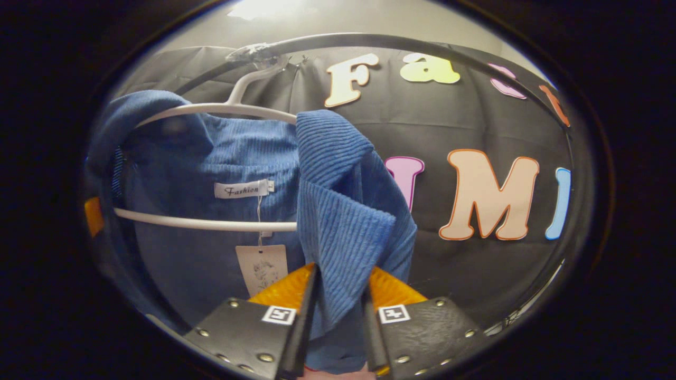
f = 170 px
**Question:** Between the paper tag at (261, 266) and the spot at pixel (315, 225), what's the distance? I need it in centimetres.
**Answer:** 8.5

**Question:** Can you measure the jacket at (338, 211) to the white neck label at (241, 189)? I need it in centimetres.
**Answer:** 9.0

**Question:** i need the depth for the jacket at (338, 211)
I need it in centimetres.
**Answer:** 8.9

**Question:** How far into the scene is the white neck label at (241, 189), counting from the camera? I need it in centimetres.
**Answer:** 12.4

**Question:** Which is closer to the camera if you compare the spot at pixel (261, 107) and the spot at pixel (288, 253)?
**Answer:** spot at pixel (261, 107)

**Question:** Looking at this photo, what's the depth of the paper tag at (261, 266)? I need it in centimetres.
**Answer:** 13.6

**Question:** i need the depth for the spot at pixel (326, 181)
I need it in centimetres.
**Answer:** 10.2

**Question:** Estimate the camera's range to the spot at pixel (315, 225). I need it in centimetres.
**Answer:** 10.9

